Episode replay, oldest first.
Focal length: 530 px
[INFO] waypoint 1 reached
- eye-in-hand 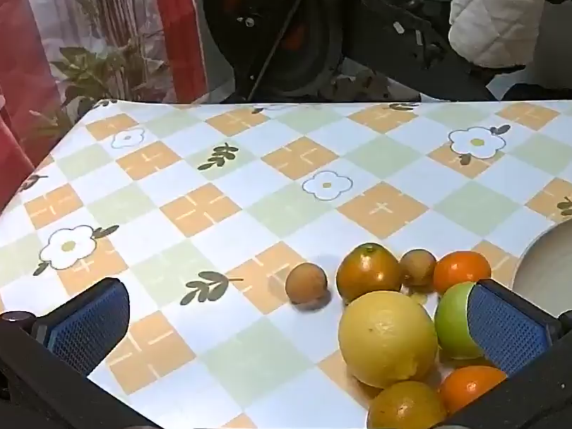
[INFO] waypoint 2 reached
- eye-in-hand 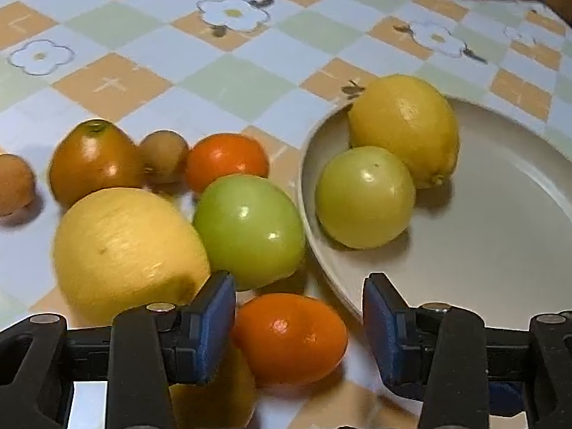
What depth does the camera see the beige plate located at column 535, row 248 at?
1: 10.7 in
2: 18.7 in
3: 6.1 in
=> 1
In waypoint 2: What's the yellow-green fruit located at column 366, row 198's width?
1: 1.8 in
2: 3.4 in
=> 1
